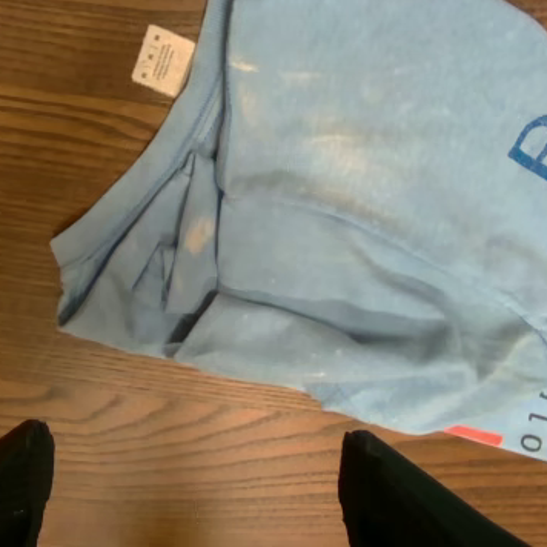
> lateral delta fingertips to the small white tag seen at column 162, row 68
Answer in a sentence.
I'd say 0.018 metres to the left.
> lateral delta fingertips to the fabric seen at column 384, row 237
Answer in a sentence.
I'd say 0.097 metres to the right.
> How much farther forward along the tool axis is the small white tag seen at column 162, row 68 than the fingertips? Answer in a sentence.
It's 0.182 metres.
